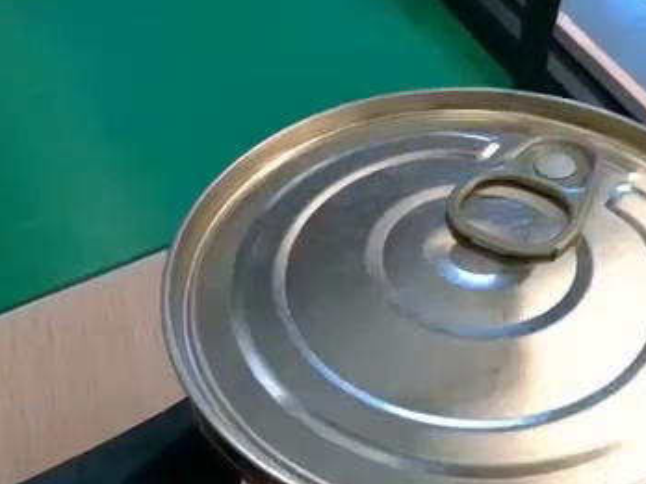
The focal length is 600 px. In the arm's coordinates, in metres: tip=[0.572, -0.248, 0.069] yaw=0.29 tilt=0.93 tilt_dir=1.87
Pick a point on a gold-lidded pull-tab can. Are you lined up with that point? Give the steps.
Gold-lidded pull-tab can: pixel (483, 318)
Going straight down, the gripper lands at: (462, 402)
Gap right in the image: about 0.001 m
Gap up in the image: about -0.001 m
Image right, in the arm's axes = (cos(yaw), sin(yaw)) = (cos(0.29), sin(0.29)) = (0.958, 0.286)
Image up, in the arm's axes = (-sin(yaw), cos(yaw)) = (-0.286, 0.958)
Move = gap right * image right + gap up * image up = 0.001 * (0.958, 0.286) + (-0.001) * (-0.286, 0.958) = (0.001, -0.001) m
Target = tip + move = (0.572, -0.248) + (0.001, -0.001) = (0.573, -0.249) m
Length of the move = sqrt(0.001^2 + (-0.001)^2) = 0.001 m
Lined up (within 0.02 m)? 0.001 < 0.02, so yes
